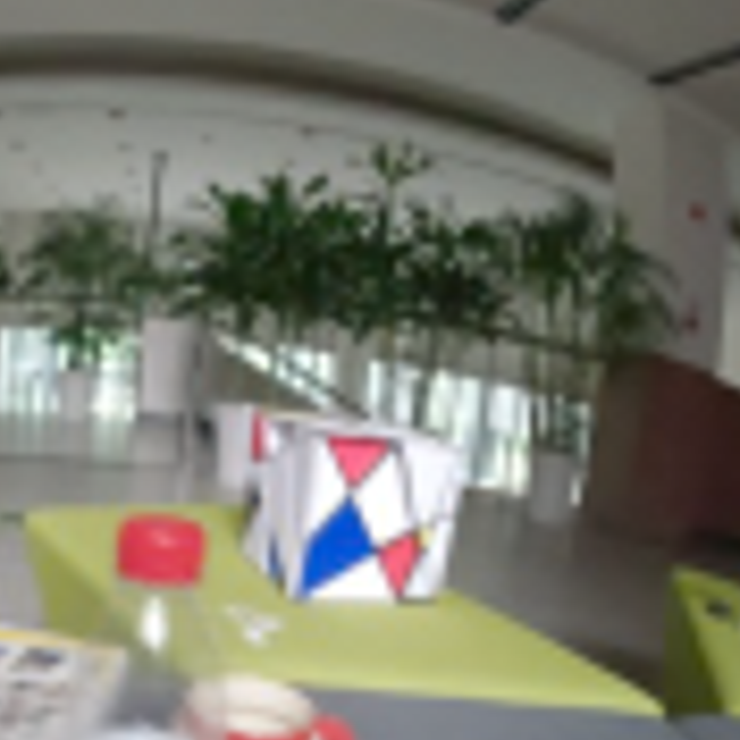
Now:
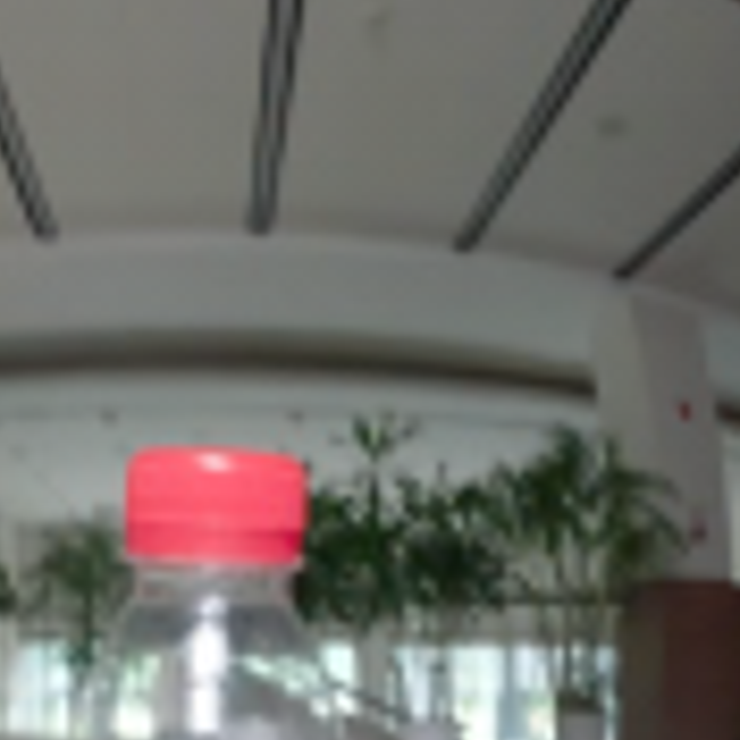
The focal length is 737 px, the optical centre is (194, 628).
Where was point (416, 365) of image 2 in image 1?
[437, 106]
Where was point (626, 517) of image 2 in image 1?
[624, 288]
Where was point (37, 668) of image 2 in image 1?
[22, 349]
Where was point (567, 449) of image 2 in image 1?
[577, 213]
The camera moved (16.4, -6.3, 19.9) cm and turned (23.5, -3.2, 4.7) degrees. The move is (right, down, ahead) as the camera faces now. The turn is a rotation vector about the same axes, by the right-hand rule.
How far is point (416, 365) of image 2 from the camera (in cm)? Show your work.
Same point in image 1: (437, 106)
Lens distortion: too large to triangulate
Estimated depth ~ 522.5 cm
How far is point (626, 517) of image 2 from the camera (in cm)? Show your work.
Same point in image 1: (624, 288)
Lens distortion: too large to triangulate
Estimated depth ~ 339.0 cm
